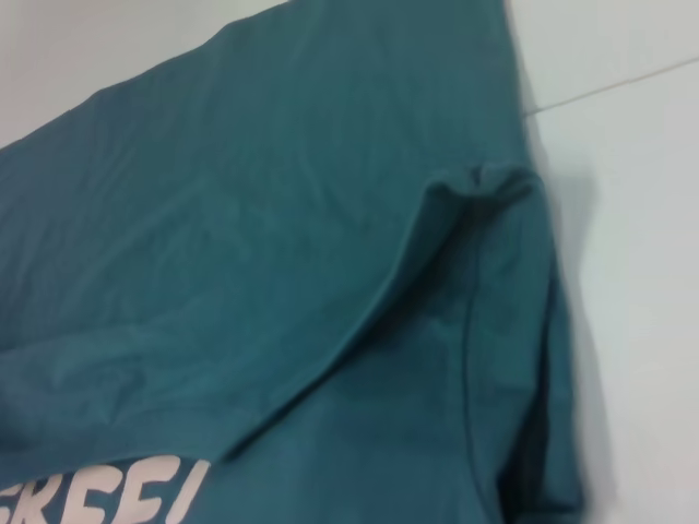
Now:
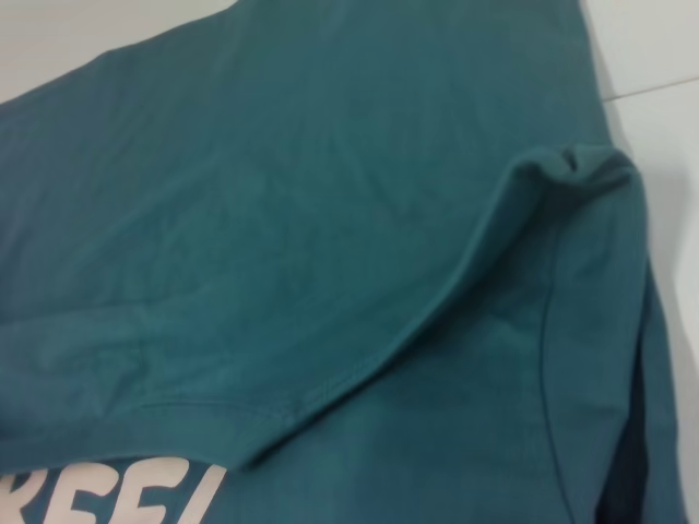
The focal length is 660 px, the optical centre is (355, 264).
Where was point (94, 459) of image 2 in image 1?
[101, 461]
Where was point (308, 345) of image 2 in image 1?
[276, 350]
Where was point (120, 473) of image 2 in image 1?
[124, 472]
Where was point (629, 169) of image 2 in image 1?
[532, 180]
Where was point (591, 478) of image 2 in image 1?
[501, 448]
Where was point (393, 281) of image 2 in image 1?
[346, 288]
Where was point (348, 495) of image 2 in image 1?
[308, 477]
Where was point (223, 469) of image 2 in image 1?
[207, 463]
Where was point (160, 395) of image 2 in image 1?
[153, 402]
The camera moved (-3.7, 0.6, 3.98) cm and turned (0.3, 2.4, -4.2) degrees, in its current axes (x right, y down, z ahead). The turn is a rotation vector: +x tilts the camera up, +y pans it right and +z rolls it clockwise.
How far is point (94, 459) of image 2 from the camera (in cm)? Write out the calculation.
In image 1: (101, 461)
Lens distortion: small
Without the rotation = (101, 461) rotated by (-0.3, -2.4, 4.2) degrees = (54, 448)
Shift in x = 54 - 94 = -40 px
Pixels from centre = 54 - 355 = -301 px
Depth = (focal length * move right - pixels from centre * move ahead) / shift = (660 * (-3.7) - (-301) * 3.98) / (-40) = (-2442 - (-1197.98)) / (-40) = -1244.02 / (-40) = 31.1 cm
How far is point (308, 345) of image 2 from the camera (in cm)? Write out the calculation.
In image 1: (276, 350)
Lens distortion: small
Without the rotation = (276, 350) rotated by (-0.3, -2.4, 4.2) degrees = (241, 347)
Shift in x = 241 - 308 = -67 px
Pixels from centre = 241 - 355 = -114 px
Depth = (focal length * move right - pixels from centre * move ahead) / shift = (660 * (-3.7) - (-114) * 3.98) / (-67) = (-2442 - (-453.72)) / (-67) = -1988.28 / (-67) = 29.7 cm
